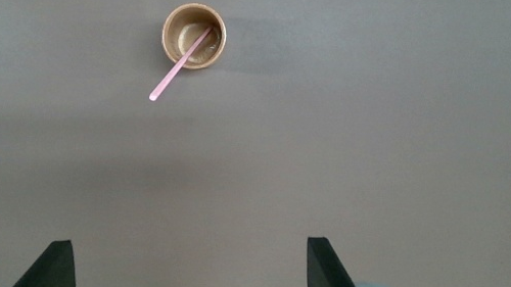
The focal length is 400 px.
I need to line up with the orange-brown cup. How far sideways? Give it in cm. Left: 2.3 centimeters.
what sideways move puts the gripper in line with the pale pink chopstick? Give it in cm. Left: 3.5 centimeters.
How far does the hand have to reach forward to get level with the orange-brown cup? Give it in cm. Around 42.2 centimeters.
If the end effector travels 20 centimeters straight along where it's pointed, does it stop short of the pale pink chopstick? Yes or no? Yes.
